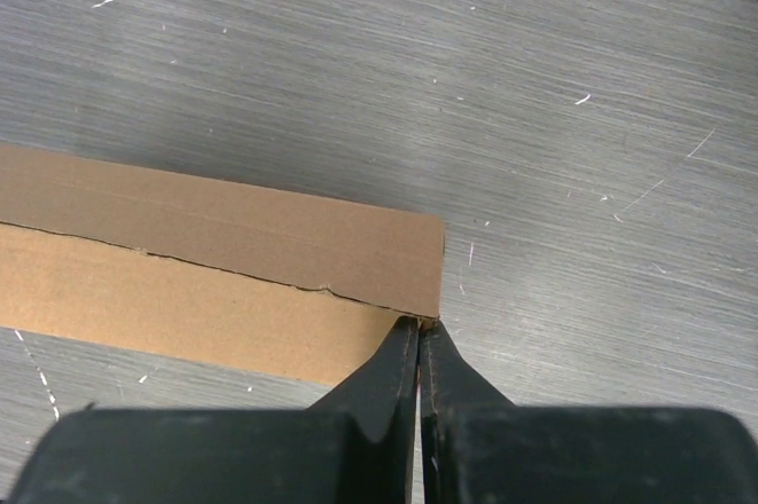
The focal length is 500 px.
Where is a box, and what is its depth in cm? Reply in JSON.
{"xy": [173, 265], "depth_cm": 16.3}
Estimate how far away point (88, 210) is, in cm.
16.7
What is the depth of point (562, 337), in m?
0.366
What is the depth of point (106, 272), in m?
0.165
